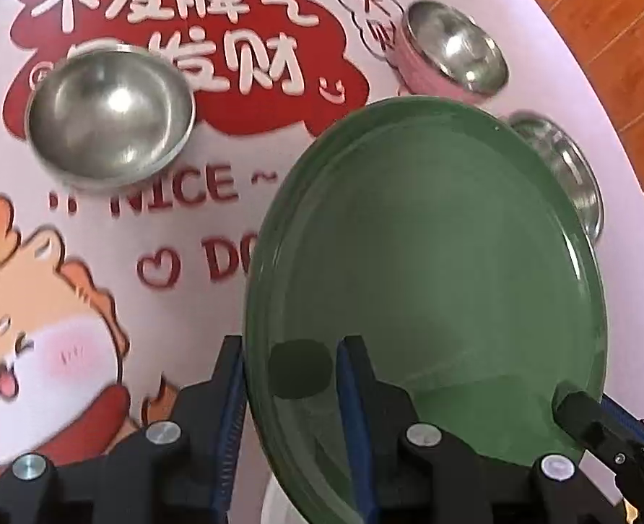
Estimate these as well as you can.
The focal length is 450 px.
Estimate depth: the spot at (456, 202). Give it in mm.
174 millimetres
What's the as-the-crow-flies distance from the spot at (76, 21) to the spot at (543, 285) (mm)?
411 millimetres
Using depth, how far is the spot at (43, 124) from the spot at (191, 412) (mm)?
232 millimetres
